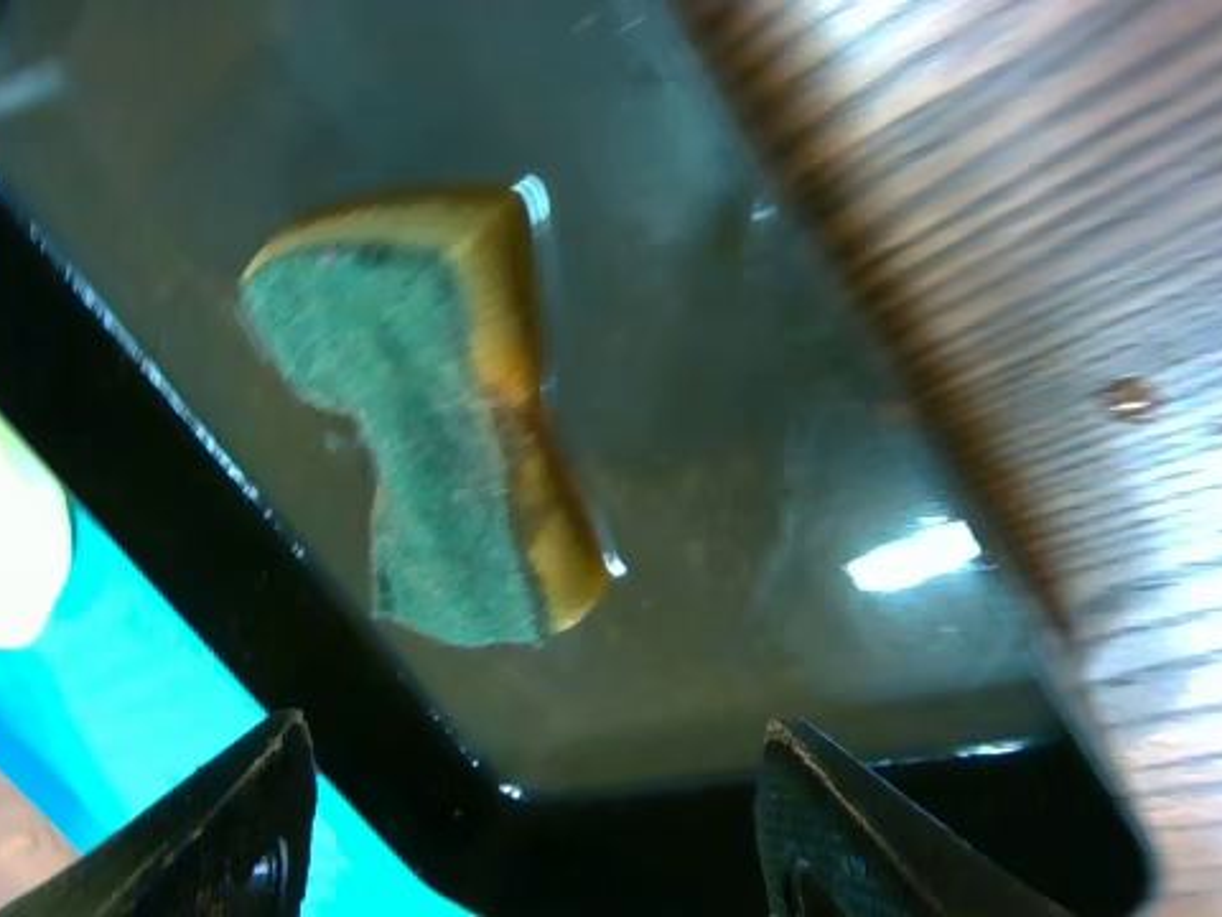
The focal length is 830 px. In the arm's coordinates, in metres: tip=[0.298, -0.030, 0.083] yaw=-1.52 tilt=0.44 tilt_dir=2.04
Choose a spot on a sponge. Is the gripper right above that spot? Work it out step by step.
Sponge: pixel (390, 314)
Spot straight below the gripper: (714, 399)
Error right in the picture ≈ -0.054 m
Error up in the picture ≈ 0.020 m
Picture right, in the arm's axes = (cos(yaw), sin(yaw)) = (cos(-1.52), sin(-1.52)) = (0.051, -0.999)
Picture up, in the arm's axes = (-sin(yaw), cos(yaw)) = (0.999, 0.051)
Move = error right × picture right + error up × picture up = -0.054 × (0.051, -0.999) + 0.020 × (0.999, 0.051) = (0.017, 0.055) m
New position = tip + move = (0.298, -0.030) + (0.017, 0.055) = (0.315, 0.025) m
Distance to move = √(0.017² + 0.055²) = 0.058 m
Lined up (within 0.02 m)? 0.058 ≥ 0.02, so no
